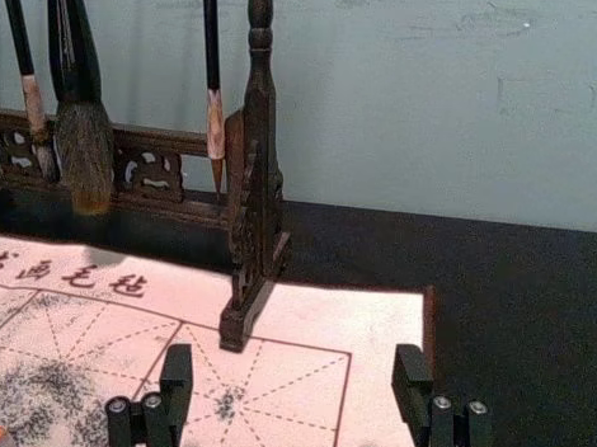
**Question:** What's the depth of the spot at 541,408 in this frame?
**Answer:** I'd estimate 25.4 centimetres.

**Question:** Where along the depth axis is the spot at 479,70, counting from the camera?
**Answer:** Close to 35.9 centimetres.

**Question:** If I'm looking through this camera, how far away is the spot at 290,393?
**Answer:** Depth: 25.7 centimetres.

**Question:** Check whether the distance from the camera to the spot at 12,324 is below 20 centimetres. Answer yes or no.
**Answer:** No.

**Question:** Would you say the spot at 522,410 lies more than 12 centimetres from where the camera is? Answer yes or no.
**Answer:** Yes.

